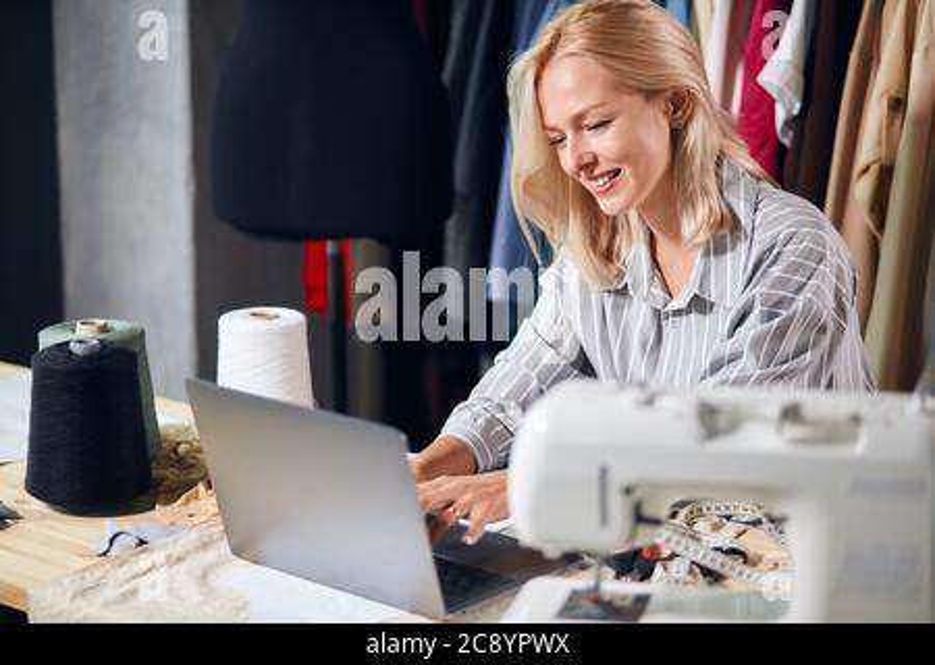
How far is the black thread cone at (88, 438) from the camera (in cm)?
191.7
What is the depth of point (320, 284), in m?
3.475
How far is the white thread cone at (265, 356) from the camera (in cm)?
209.4
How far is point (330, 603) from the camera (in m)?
1.631
